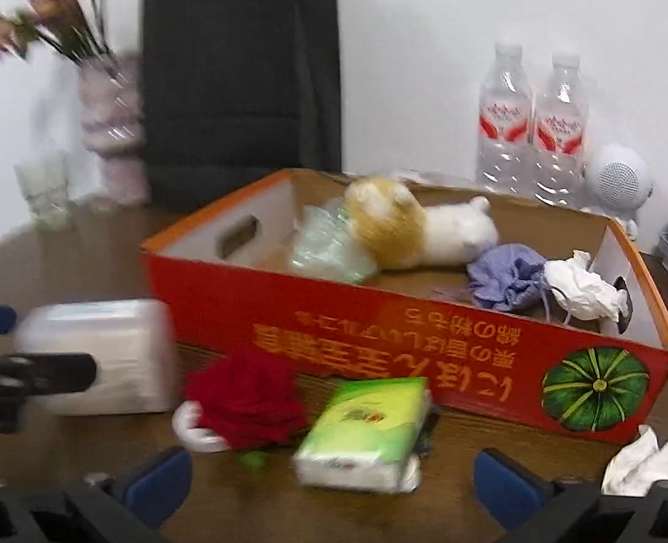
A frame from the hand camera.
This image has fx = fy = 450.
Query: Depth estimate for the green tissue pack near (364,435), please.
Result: about 19.2 centimetres
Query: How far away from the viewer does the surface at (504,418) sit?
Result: about 23.2 centimetres
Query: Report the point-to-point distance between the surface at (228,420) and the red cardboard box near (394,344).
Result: about 9.5 centimetres
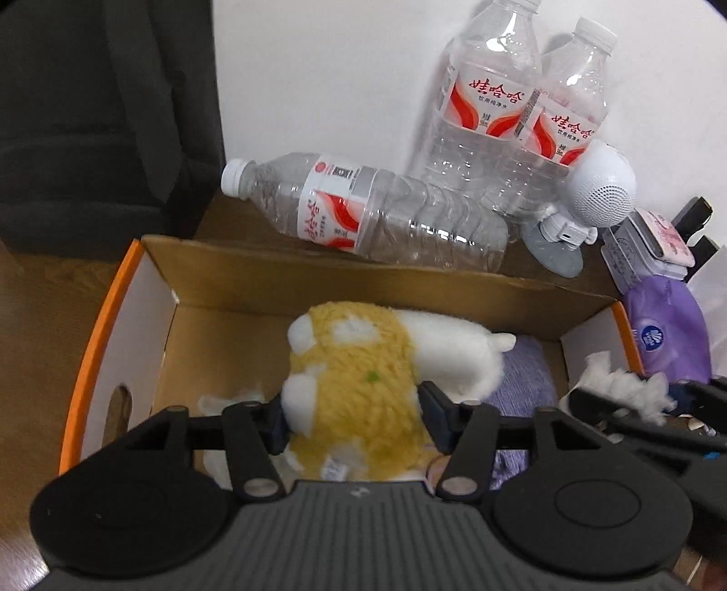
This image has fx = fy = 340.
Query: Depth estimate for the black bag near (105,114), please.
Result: about 12.5 centimetres
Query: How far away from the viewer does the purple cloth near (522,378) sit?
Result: about 18.8 centimetres
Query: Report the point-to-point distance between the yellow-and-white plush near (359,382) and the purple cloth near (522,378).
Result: about 12.4 centimetres
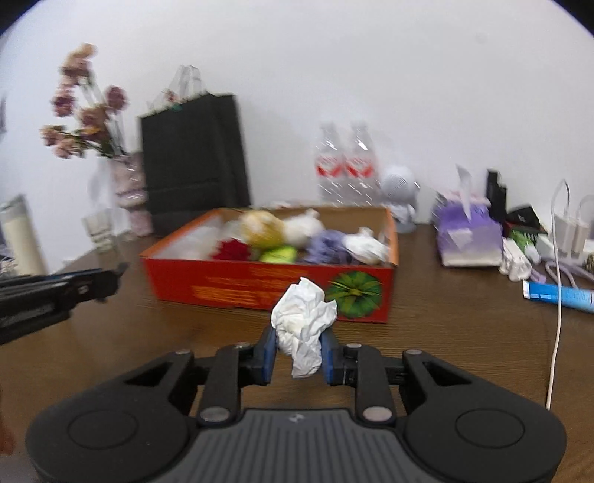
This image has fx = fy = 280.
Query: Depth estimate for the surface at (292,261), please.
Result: about 39.7 centimetres
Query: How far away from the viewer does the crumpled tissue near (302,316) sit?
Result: about 13.5 centimetres
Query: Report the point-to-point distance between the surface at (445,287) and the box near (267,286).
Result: about 23.7 centimetres
